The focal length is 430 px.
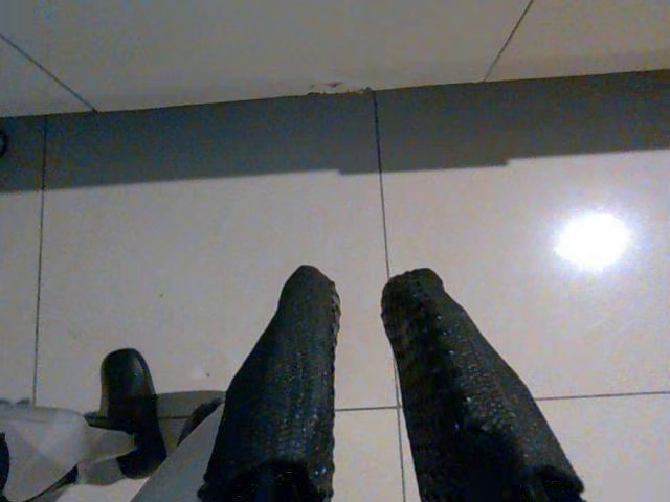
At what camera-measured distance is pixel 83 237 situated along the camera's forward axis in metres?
0.688

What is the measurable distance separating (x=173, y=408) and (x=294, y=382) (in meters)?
0.667

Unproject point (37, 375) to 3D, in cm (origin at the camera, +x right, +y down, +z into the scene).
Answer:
(-46.9, 20.4, 66.0)

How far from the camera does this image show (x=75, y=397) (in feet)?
2.137

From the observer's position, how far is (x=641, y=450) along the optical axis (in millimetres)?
625

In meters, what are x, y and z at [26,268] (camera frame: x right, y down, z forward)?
(-0.504, 0.034, 0.685)

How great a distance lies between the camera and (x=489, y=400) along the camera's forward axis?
0.200 feet

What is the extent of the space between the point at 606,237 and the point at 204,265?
0.649 meters

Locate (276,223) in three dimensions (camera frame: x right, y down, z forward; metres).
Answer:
(-0.091, -0.039, 0.679)

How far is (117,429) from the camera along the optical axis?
615 millimetres

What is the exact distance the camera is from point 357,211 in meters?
0.677

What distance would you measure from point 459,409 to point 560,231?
27.76 inches

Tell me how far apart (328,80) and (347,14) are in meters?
0.131

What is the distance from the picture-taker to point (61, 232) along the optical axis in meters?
0.692

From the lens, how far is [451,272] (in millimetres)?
662

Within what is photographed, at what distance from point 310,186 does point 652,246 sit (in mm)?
557

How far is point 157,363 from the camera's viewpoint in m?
0.652

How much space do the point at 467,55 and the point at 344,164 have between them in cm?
24.0
